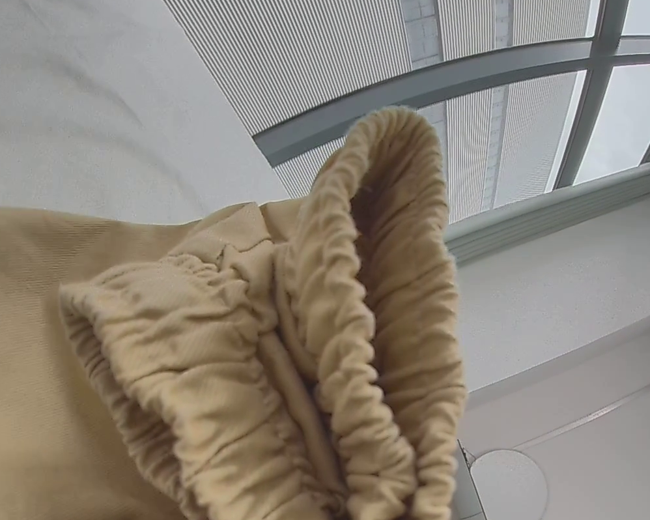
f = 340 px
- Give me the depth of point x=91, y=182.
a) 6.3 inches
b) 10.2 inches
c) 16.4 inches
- b
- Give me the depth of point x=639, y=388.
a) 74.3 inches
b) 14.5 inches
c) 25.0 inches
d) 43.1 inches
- a
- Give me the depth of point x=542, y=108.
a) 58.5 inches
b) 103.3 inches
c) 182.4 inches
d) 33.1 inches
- a
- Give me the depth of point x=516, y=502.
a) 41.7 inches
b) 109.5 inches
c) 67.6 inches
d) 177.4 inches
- c
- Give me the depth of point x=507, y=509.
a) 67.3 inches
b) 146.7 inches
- a
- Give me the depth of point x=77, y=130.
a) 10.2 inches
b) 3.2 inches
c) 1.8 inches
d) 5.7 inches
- a
